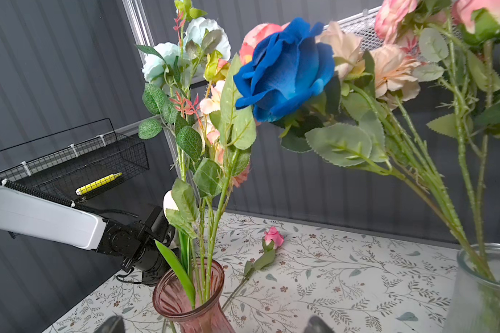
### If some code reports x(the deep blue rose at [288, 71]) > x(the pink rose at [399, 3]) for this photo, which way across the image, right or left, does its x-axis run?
left

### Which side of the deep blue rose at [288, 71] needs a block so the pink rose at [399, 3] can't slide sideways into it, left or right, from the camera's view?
right

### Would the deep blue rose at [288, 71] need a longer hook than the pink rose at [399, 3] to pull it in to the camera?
no

